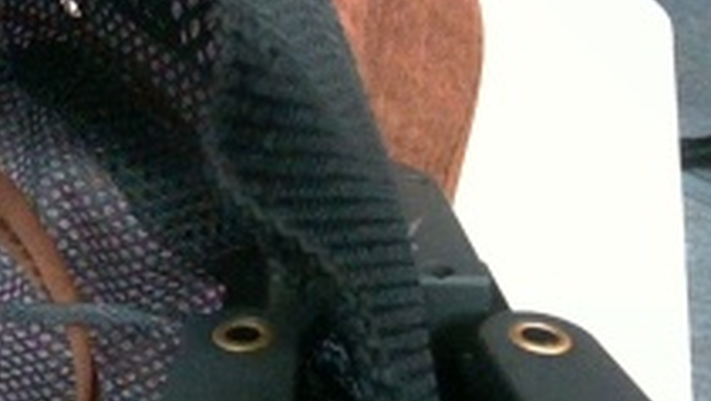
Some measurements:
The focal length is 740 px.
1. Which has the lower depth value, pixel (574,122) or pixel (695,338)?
pixel (574,122)
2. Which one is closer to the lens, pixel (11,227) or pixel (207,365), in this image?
pixel (207,365)
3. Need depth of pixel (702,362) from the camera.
115.7 centimeters
